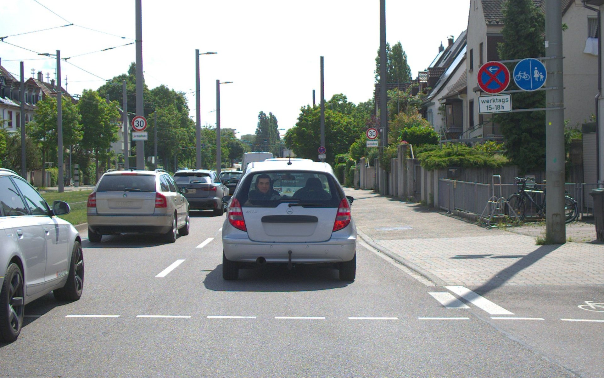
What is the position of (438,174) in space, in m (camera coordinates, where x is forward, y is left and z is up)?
(37.52, -4.82, 0.38)

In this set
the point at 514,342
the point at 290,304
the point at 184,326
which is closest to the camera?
the point at 514,342

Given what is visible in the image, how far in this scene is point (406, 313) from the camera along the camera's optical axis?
441 inches

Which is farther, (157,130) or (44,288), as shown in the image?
(157,130)

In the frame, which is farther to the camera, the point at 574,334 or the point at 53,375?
the point at 574,334

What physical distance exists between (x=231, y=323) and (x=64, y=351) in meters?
2.07

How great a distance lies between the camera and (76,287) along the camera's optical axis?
37.5ft

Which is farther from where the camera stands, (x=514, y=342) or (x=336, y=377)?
(x=514, y=342)

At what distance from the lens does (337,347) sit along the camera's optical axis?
359 inches

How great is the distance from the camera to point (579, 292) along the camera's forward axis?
44.3 feet

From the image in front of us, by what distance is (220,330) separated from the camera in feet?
32.8

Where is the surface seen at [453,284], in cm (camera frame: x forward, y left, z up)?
(1399, -199, -128)

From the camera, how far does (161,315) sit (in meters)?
10.9

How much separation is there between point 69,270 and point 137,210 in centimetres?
932

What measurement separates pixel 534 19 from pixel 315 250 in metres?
23.1

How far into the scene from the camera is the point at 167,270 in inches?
613

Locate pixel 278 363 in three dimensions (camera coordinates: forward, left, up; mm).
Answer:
(8515, 169, -1395)

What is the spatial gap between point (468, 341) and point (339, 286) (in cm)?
430

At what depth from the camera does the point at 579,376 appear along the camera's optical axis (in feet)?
26.6

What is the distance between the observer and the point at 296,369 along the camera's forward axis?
26.9 feet

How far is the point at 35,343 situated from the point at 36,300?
2.14 ft

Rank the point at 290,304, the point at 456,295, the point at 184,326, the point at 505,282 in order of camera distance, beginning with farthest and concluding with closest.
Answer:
the point at 505,282, the point at 456,295, the point at 290,304, the point at 184,326

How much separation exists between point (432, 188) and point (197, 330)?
30334 millimetres
